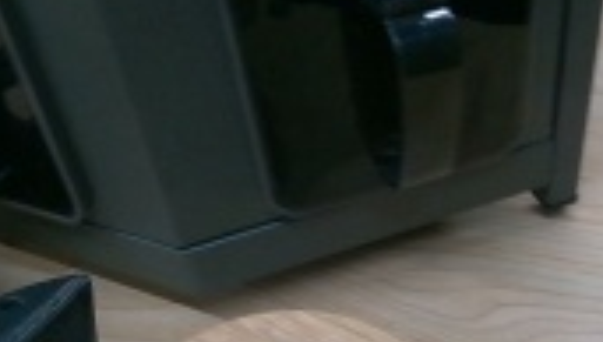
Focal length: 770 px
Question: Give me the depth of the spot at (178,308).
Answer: 26.9 cm.

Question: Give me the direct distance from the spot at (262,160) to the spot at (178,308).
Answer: 8.2 cm.

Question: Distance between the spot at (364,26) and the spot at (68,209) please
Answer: 10.9 cm.

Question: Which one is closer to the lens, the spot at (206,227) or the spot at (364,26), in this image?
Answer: The spot at (364,26).

